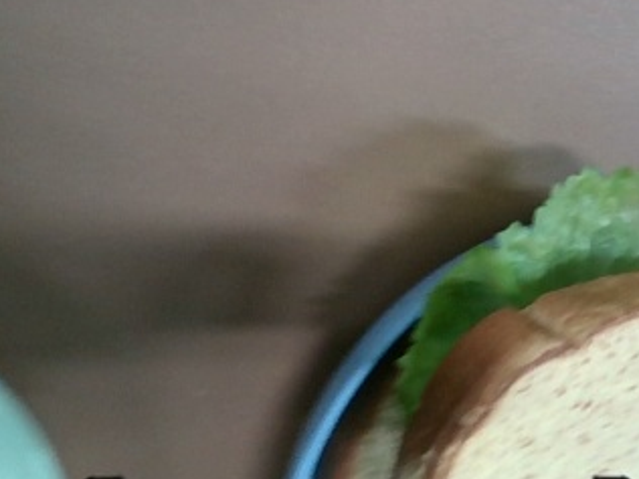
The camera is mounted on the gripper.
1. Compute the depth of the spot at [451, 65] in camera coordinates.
Roughly 0.240m from the viewpoint.
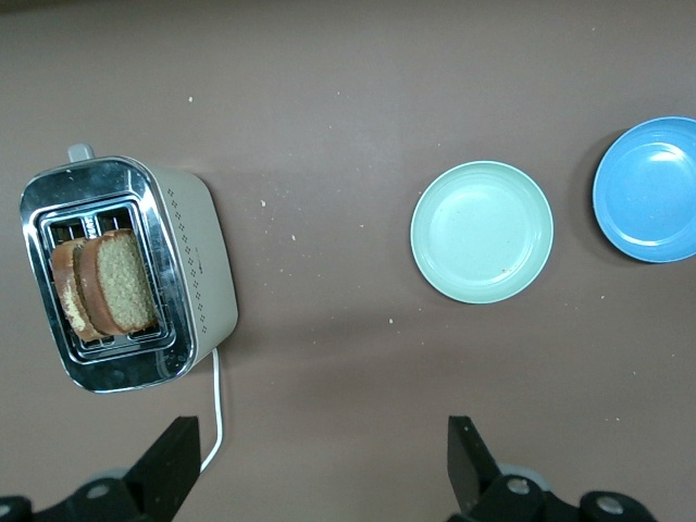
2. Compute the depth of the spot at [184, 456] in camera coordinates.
Roughly 0.137m from the viewpoint.
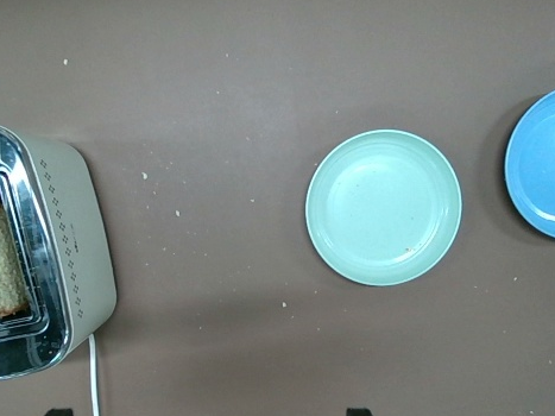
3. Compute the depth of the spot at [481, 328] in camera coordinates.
Roughly 0.639m from the viewpoint.
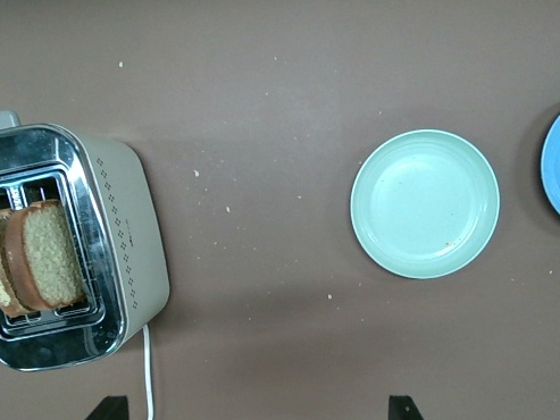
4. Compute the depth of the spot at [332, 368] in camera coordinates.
Roughly 0.624m from the viewpoint.
